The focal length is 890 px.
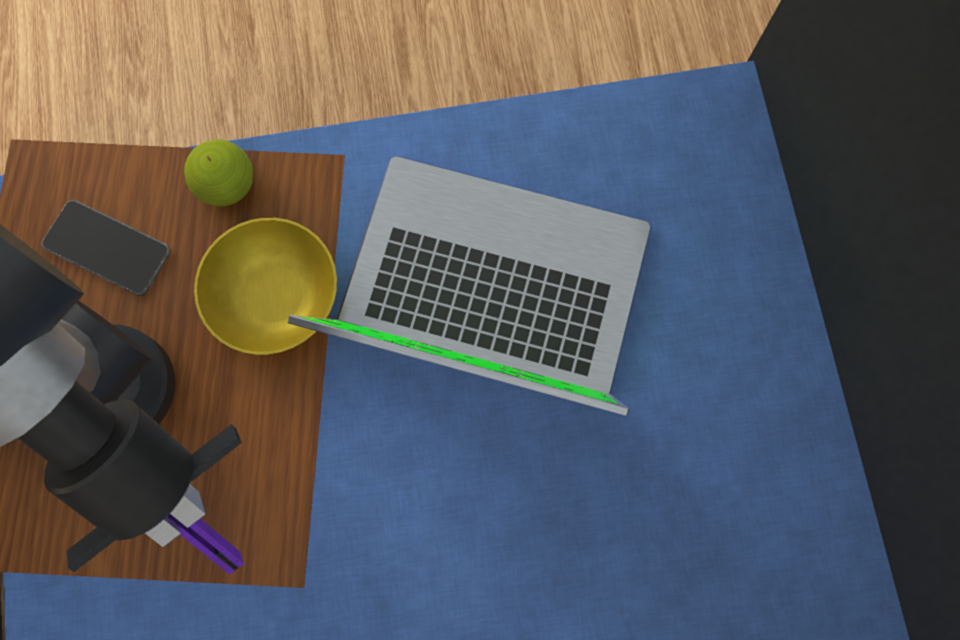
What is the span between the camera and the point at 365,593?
3.135ft

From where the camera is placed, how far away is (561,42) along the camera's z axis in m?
1.789

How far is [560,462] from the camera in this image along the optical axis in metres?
0.989

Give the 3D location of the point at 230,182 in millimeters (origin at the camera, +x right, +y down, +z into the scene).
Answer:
(-283, -156, 1006)

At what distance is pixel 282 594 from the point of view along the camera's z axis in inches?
37.61

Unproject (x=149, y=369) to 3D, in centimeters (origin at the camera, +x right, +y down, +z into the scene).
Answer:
(-36.4, 5.5, 97.8)

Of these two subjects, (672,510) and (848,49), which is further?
(672,510)

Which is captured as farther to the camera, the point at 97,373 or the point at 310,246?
the point at 310,246

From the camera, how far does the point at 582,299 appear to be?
1.021 meters

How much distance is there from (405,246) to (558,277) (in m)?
0.182

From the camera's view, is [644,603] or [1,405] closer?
[1,405]

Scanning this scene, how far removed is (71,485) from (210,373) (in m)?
0.506

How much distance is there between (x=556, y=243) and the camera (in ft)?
3.407

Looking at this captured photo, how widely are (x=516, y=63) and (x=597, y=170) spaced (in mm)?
782

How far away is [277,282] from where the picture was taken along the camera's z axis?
103.5cm

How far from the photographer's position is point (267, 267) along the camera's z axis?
3.410 feet

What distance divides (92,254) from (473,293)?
448 mm
